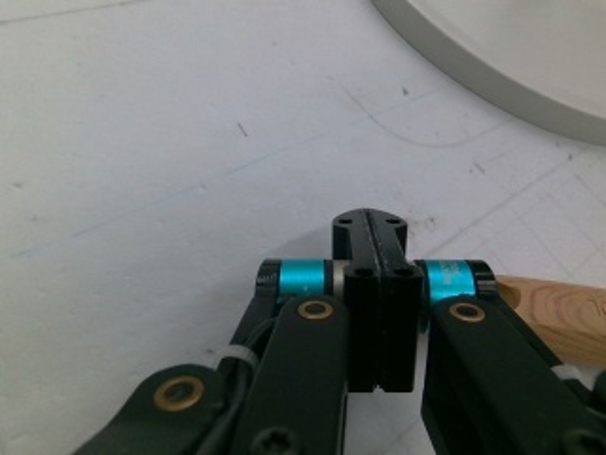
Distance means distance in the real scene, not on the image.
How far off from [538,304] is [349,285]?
0.057m

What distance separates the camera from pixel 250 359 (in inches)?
2.63

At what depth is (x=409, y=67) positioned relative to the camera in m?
0.162

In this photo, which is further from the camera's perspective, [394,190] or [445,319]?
[394,190]

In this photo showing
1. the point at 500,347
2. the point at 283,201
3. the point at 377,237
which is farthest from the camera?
the point at 283,201

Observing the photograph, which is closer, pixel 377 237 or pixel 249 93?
pixel 377 237

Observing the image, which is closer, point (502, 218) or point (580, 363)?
point (580, 363)

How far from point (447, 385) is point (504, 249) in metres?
0.077

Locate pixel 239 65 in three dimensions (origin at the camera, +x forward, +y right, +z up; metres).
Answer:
(0.142, -0.022, 0.056)

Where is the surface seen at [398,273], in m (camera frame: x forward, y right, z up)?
(0.076, 0.018, -0.009)

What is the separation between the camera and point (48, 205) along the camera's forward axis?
0.344 ft

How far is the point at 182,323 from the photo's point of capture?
0.098m

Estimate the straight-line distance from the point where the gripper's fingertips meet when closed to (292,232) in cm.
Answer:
2.0

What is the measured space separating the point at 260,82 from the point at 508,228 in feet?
0.317

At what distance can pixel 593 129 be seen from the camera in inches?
6.25

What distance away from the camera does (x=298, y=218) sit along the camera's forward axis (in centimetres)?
11.8

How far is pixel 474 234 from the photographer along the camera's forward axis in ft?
0.421

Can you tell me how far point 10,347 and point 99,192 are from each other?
41 mm

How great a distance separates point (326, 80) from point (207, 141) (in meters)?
0.052

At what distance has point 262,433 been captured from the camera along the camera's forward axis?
48 millimetres

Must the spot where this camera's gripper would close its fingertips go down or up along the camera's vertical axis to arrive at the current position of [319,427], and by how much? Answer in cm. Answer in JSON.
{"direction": "down", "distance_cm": 1.6}

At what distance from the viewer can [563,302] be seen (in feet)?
0.345

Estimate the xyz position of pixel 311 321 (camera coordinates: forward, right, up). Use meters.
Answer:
(0.067, 0.001, -0.015)

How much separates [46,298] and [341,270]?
67 mm

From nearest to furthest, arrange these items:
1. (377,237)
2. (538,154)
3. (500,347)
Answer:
(500,347) → (377,237) → (538,154)

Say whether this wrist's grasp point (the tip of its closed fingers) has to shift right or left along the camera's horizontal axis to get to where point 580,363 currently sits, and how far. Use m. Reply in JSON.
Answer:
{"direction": "right", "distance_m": 0.052}

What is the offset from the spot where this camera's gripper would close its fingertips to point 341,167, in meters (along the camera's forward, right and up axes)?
(0.017, -0.004, 0.026)
